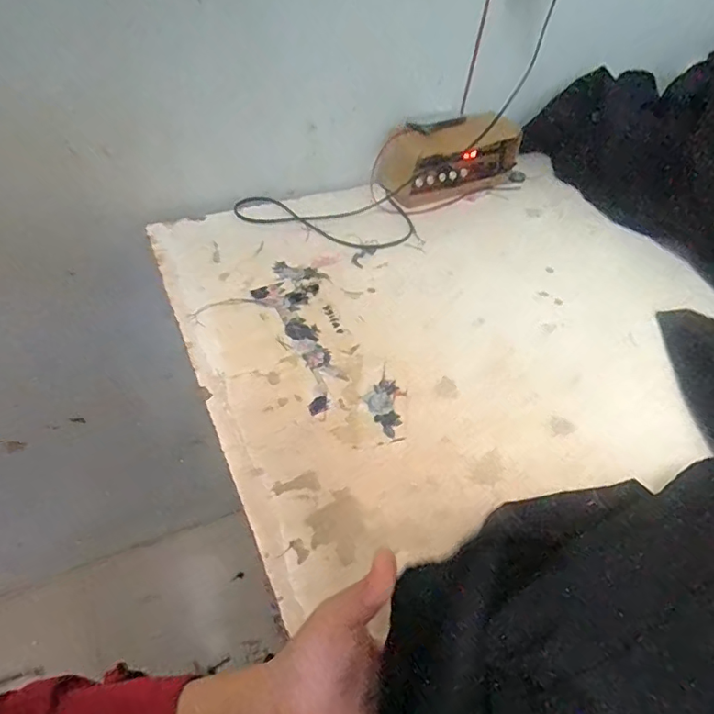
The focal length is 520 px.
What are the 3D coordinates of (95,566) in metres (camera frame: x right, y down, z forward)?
(-0.523, 0.420, 1.032)

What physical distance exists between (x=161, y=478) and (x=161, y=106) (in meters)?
0.714

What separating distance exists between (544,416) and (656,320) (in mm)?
202

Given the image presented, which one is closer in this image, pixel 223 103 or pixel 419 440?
pixel 419 440

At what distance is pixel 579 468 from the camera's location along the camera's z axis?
0.440 metres

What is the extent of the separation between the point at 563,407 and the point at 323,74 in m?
0.426

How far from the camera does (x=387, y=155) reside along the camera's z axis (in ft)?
2.140

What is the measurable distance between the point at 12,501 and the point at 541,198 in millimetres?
963

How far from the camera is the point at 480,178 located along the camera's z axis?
730mm

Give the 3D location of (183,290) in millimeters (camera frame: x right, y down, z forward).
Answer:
(-189, -72, 560)

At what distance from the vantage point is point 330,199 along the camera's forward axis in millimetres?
669

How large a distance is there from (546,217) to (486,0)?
0.274 metres

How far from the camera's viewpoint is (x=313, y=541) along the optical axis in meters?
0.381

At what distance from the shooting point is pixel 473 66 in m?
0.689

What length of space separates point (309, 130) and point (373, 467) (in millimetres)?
428

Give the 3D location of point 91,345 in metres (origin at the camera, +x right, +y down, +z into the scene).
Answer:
(-0.383, -0.017, 0.743)

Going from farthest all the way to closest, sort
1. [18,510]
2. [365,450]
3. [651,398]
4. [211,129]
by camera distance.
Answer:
1. [18,510]
2. [211,129]
3. [651,398]
4. [365,450]

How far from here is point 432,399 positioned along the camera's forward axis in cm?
47.7

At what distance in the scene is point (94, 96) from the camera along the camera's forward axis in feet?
1.319

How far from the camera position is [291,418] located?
1.487ft

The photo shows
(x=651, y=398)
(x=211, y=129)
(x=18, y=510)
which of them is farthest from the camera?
(x=18, y=510)

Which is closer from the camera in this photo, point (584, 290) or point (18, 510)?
point (584, 290)

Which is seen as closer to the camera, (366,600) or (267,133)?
(366,600)
